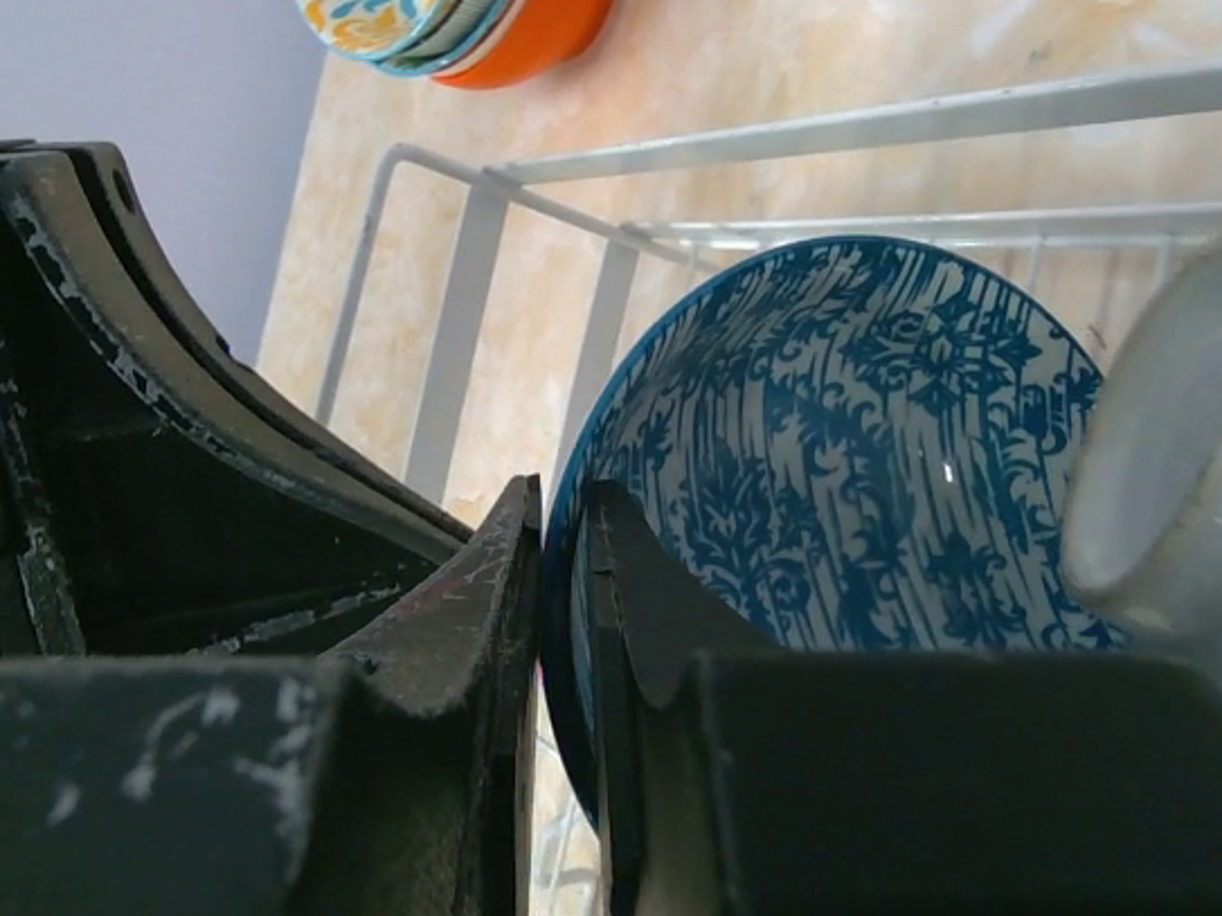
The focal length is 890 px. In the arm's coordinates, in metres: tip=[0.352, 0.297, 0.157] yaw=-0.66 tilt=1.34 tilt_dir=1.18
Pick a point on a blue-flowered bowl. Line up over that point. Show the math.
Blue-flowered bowl: pixel (847, 426)
Where the gripper would land: (719, 530)
Gap right in the image ≈ 0.020 m
Gap up in the image ≈ 0.020 m
Image right, in the arm's axes = (cos(yaw), sin(yaw)) = (cos(-0.66), sin(-0.66)) = (0.790, -0.613)
Image up, in the arm's axes = (-sin(yaw), cos(yaw)) = (0.613, 0.790)
Move = gap right · image right + gap up · image up = 0.020 · (0.790, -0.613) + 0.020 · (0.613, 0.790) = (0.028, 0.004) m
Goal = tip + move = (0.352, 0.297) + (0.028, 0.004) = (0.380, 0.301) m
Length of the move = √(0.028² + 0.004²) = 0.028 m
Lined up before moving (within 0.02 m)? 0.028 ≥ 0.02, so no
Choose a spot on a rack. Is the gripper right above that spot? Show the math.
Rack: pixel (1016, 241)
Where the gripper would land: (719, 530)
Gap right in the image ≈ 0.031 m
Gap up in the image ≈ 0.086 m
Image right, in the arm's axes = (cos(yaw), sin(yaw)) = (cos(-0.66), sin(-0.66)) = (0.790, -0.613)
Image up, in the arm's axes = (-sin(yaw), cos(yaw)) = (0.613, 0.790)
Move = gap right · image right + gap up · image up = 0.031 · (0.790, -0.613) + 0.086 · (0.613, 0.790) = (0.077, 0.049) m
Goal = tip + move = (0.352, 0.297) + (0.077, 0.049) = (0.429, 0.346) m
Length of the move = √(0.077² + 0.049²) = 0.091 m
Lined up (within 0.02 m)? 0.091 ≥ 0.02, so no
